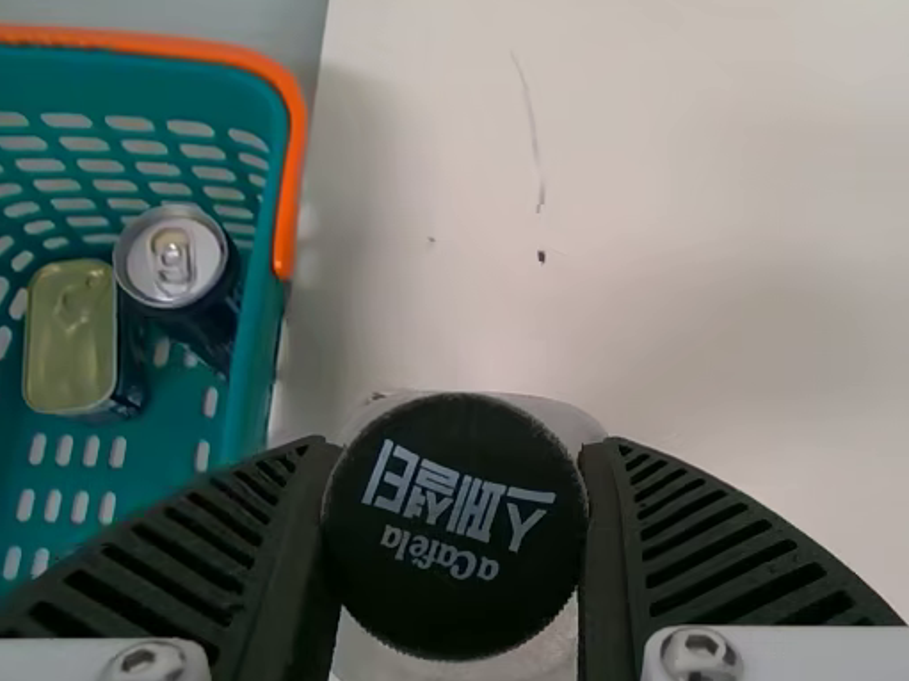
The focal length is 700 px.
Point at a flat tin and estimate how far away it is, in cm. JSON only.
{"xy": [72, 344], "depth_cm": 43.0}
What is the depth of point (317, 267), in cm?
35.7
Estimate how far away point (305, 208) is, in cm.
36.6
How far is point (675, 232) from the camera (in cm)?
37.3
